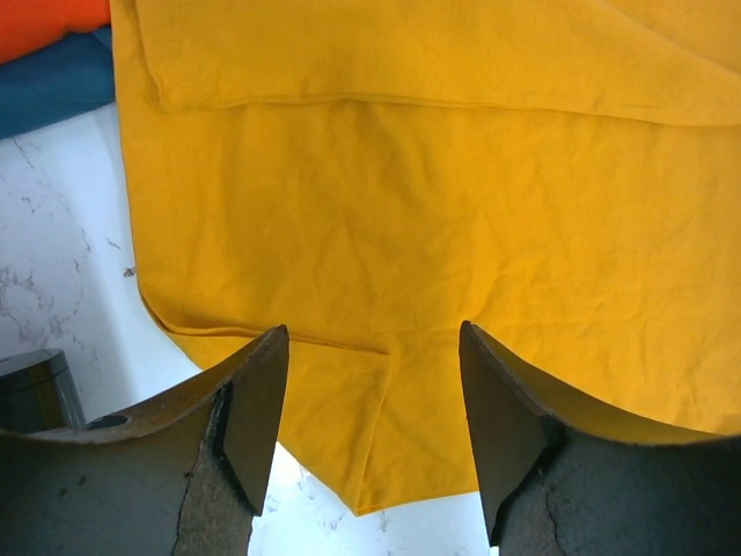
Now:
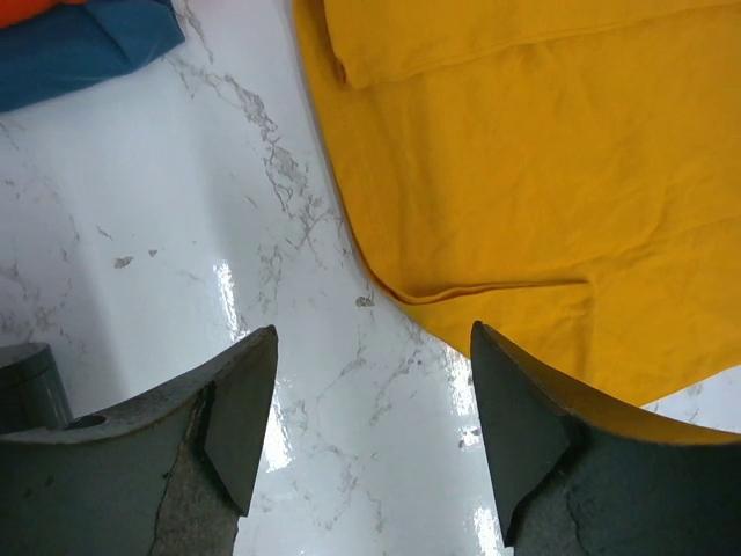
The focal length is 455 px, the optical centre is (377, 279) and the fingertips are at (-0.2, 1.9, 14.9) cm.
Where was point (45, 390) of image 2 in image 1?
[60, 393]
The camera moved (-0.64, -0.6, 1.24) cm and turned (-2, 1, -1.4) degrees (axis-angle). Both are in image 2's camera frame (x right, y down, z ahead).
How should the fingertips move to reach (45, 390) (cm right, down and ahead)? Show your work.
Same point in image 1: (60, 393)
Lens distortion: small
Corrected for the turn = (60, 393) rotated by (2, -1, 1.4) degrees = (48, 370)
Shift in y = 370 - 390 = -20 px
Pixels from centre = 370 - 279 = 91 px
Depth = (focal length × move down - pixels from centre × move ahead) / shift = (455 × (-0.6) - 91 × 1.24) / (-20) = (-273 - 112.84) / (-20) = -385.84 / (-20) = 19.3 cm
Right of the camera ≈ -14.3 cm
Down from the camera ≈ 4.8 cm
Offset = (right, down, depth) - fingertips = (-14.3, 4.8, 19.3) - (-0.2, 1.9, 14.9) = (-14.1, 2.9, 4.4) cm
Between the fingers? no
